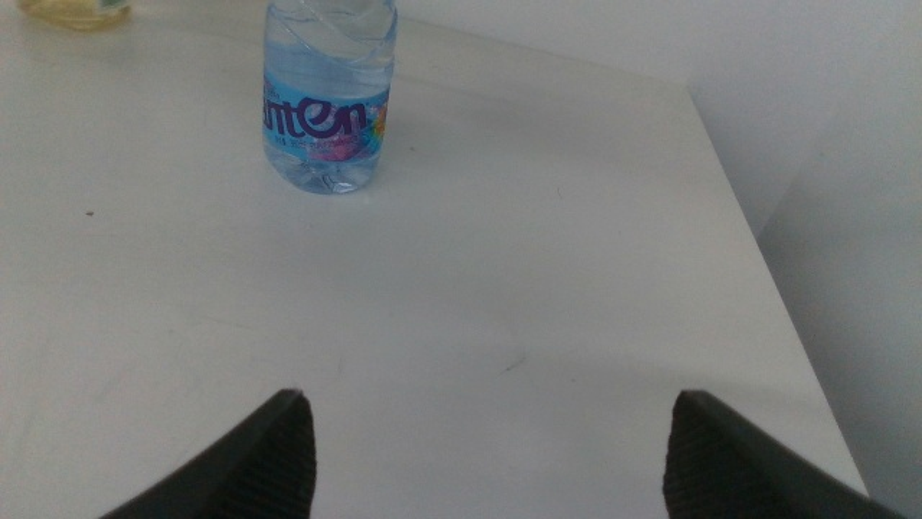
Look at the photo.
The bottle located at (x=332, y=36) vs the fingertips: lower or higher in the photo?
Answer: In the photo, the bottle located at (x=332, y=36) appears higher than the fingertips.
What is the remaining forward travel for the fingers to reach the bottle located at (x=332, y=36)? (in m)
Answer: The bottle located at (x=332, y=36) is 0.237 meters ahead.
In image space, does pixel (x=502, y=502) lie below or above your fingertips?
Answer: In the frame, pixel (x=502, y=502) is below the fingertips.
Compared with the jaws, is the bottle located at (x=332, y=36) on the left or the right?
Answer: Hmm, left.
